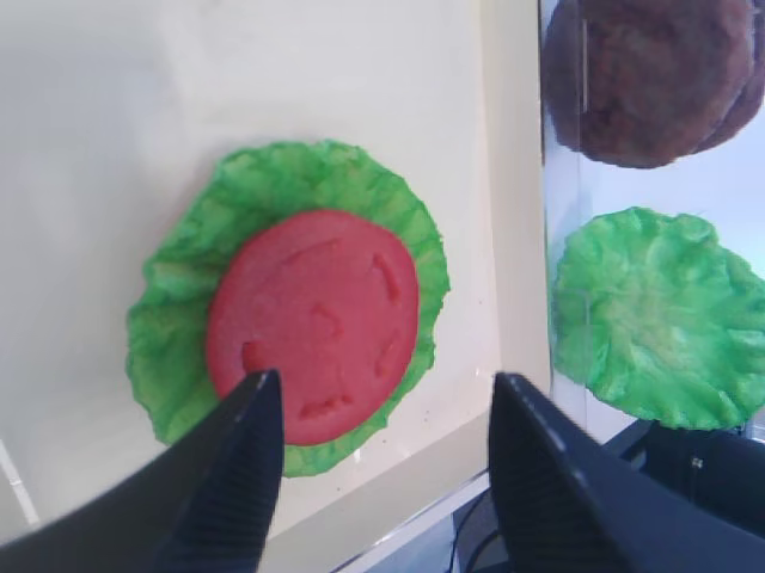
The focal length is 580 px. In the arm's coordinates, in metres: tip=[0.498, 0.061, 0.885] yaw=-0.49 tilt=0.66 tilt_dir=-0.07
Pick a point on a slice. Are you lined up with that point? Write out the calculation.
Slice: pixel (314, 303)
Going straight down, the gripper lands at: (254, 332)
Offset right in the picture ~ 0.021 m
Offset up in the picture ~ 0.007 m
Picture right, in the arm's axes = (cos(yaw), sin(yaw)) = (cos(-0.49), sin(-0.49)) = (0.882, -0.471)
Picture up, in the arm's axes = (-sin(yaw), cos(yaw)) = (0.471, 0.882)
Move = offset right * picture right + offset up * picture up = 0.021 * (0.882, -0.471) + 0.007 * (0.471, 0.882) = (0.022, -0.004) m
Target = tip + move = (0.498, 0.061) + (0.022, -0.004) = (0.520, 0.057) m
Length of the move = sqrt(0.022**2 + (-0.004)**2) = 0.022 m
Lined up (within 0.02 m)? 0.022 >= 0.02, so no
